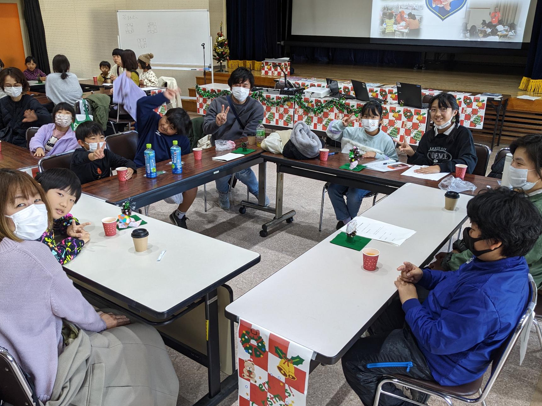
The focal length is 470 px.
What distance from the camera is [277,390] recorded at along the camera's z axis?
5.61 feet

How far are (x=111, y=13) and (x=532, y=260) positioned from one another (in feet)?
33.3

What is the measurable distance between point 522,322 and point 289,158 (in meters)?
2.40

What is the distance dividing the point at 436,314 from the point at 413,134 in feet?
15.1

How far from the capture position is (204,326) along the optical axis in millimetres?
2091

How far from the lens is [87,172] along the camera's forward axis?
3.27 meters

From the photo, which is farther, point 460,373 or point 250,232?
point 250,232

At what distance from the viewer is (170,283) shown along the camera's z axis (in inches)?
75.0

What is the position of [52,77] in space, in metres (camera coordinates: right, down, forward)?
(-2.75, -1.58, 5.73)

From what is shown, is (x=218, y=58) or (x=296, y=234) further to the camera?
(x=218, y=58)

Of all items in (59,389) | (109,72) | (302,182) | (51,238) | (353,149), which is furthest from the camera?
(109,72)

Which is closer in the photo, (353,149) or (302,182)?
(353,149)

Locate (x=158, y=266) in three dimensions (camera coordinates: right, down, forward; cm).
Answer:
(-50, 28, 204)

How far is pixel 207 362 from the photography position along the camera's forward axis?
2113 millimetres

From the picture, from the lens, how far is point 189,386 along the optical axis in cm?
235

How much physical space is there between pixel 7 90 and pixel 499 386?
15.0ft

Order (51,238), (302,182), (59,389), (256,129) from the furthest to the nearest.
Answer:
(302,182) > (256,129) > (51,238) > (59,389)

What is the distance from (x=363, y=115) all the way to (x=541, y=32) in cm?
527

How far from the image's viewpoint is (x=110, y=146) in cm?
374

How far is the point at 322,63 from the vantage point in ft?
39.0

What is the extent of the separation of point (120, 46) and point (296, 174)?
7.12 meters

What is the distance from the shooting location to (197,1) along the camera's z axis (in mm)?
9248

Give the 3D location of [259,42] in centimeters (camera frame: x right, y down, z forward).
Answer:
(-24, -338, 970)
